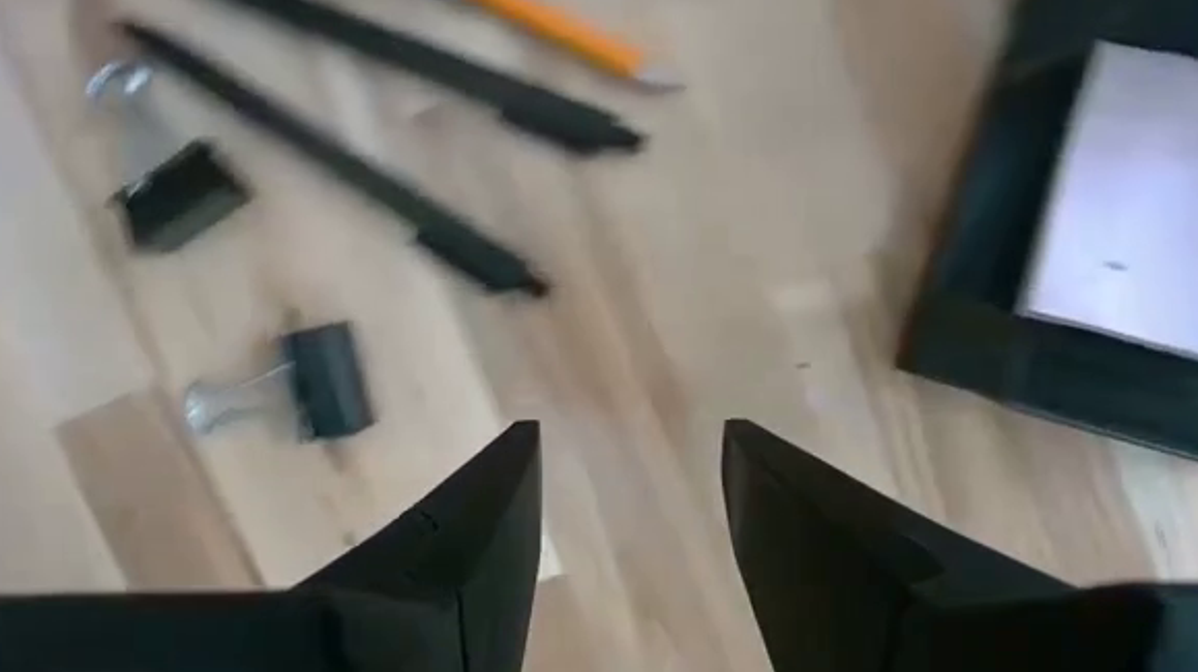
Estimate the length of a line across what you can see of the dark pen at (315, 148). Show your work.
Actual size ≈ 14.7 cm
Edges: (124, 21), (538, 296)
Size in pixels = √((538 - 124)² + (296 - 21)²) = 497 px
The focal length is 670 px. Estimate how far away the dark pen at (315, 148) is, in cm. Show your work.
Depth = focal length · actual size / size in pixels = 670 · 14.7 / 497 = 19.8 cm
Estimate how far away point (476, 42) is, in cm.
19.1
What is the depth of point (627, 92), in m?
0.190
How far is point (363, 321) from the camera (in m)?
0.200
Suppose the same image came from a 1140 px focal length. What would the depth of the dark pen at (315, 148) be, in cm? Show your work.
Depth = focal length · actual size / size in pixels = 1140 · 14.7 / 497 = 33.7 cm
